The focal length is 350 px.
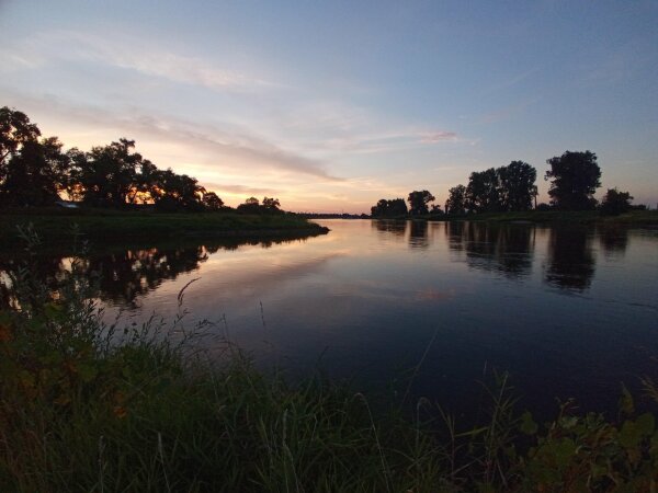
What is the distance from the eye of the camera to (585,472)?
2939 mm

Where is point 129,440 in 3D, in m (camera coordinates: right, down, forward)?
(-2.07, 2.02, 3.61)

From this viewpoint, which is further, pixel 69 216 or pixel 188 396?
pixel 69 216

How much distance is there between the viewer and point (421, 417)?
21.6 feet

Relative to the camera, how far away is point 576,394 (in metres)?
7.44

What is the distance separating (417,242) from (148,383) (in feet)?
145

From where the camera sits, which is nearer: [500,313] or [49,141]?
[500,313]

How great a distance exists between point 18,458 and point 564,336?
42.4 ft

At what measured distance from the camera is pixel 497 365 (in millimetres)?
8852

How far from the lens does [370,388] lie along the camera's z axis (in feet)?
23.5

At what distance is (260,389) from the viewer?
5.09 m

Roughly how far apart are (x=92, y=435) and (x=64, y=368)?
114 cm

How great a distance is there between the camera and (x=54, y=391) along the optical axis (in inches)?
173

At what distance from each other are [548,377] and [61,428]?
30.7 ft

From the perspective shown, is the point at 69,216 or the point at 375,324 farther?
the point at 69,216

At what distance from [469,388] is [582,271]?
65.6ft

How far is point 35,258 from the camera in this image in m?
27.1

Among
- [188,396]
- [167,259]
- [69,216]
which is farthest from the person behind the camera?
[69,216]

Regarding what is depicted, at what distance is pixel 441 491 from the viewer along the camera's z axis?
3.51m

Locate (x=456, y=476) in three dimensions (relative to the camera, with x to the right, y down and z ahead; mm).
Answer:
(1879, 3378, 5098)

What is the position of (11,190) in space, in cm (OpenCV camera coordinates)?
(-4439, -790, 4847)

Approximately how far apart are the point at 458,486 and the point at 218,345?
7.69m

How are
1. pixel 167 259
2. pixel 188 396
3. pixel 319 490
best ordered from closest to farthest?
1. pixel 319 490
2. pixel 188 396
3. pixel 167 259
